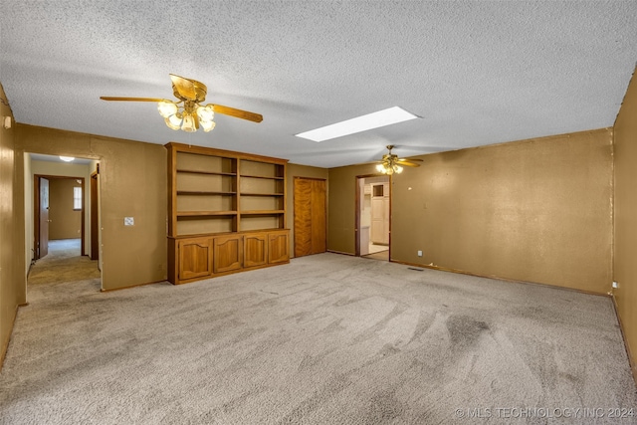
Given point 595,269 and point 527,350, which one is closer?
point 527,350

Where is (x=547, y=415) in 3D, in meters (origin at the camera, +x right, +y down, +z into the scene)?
(1.44, 1.28, 1.72)

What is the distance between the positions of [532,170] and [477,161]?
0.88 metres

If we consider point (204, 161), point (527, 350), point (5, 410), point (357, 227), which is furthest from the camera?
point (357, 227)

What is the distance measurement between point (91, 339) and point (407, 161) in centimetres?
489

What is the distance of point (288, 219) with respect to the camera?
7.07 m

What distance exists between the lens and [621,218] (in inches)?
121

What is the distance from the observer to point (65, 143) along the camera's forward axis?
4035 millimetres

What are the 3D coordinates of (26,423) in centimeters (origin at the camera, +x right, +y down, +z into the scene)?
(-177, 128, 166)

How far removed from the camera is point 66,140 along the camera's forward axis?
4047 millimetres

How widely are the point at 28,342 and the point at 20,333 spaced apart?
1.06 feet

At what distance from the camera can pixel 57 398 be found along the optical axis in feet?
6.15

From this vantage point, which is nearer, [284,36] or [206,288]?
[284,36]

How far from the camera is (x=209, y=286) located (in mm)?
4516

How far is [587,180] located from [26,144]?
8047mm

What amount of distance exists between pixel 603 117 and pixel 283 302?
4.73 m

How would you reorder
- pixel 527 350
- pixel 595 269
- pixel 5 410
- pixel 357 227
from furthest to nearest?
pixel 357 227 > pixel 595 269 > pixel 527 350 > pixel 5 410

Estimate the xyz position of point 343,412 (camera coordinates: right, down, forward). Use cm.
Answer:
(16, 128, 175)

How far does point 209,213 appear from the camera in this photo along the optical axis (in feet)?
17.2

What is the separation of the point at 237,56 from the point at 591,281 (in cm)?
551

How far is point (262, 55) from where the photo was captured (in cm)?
202

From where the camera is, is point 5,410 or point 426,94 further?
point 426,94

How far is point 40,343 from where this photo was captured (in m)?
2.60
